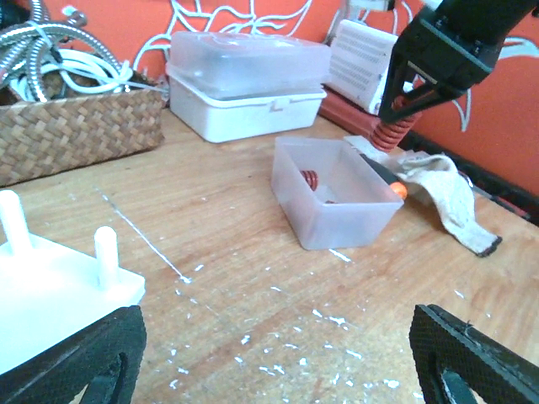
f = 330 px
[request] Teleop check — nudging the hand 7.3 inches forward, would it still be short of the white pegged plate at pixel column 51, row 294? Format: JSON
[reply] {"estimate": false}
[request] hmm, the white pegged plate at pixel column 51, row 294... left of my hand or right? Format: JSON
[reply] {"estimate": "left"}
